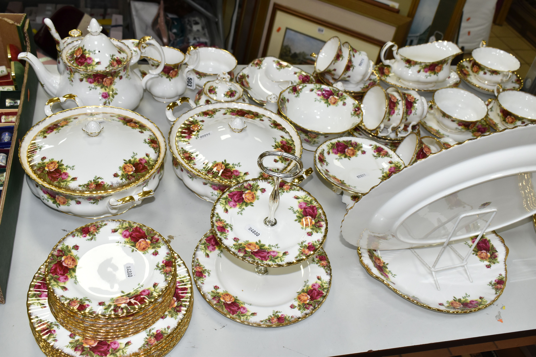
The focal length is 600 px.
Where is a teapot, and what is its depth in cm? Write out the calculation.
Pixel: (96, 70)
Edge pixels: (19, 58), (163, 68)
Apparent size = √((163 - 19)² + (68 - 58)²) = 144 px
Actual size ≈ 25.7 cm
Depth = focal length · actual size / apparent size = 600 · 25.7 / 144 = 107.1 cm
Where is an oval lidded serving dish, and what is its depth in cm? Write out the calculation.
Pixel: (92, 159)
Edge pixels: (20, 159), (163, 158)
Apparent size = √((163 - 20)² + (159 - 158)²) = 143 px
Actual size ≈ 22.9 cm
Depth = focal length · actual size / apparent size = 600 · 22.9 / 143 = 96.1 cm
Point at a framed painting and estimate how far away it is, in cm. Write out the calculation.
Pixel: (308, 37)
Edge pixels: (267, 31), (382, 44)
Apparent size = √((382 - 267)² + (44 - 31)²) = 116 px
Actual size ≈ 39.0 cm
Depth = focal length · actual size / apparent size = 600 · 39.0 / 116 = 201.7 cm
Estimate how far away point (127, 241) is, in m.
0.891
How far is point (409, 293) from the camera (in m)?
0.970
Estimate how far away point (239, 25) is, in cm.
222.1
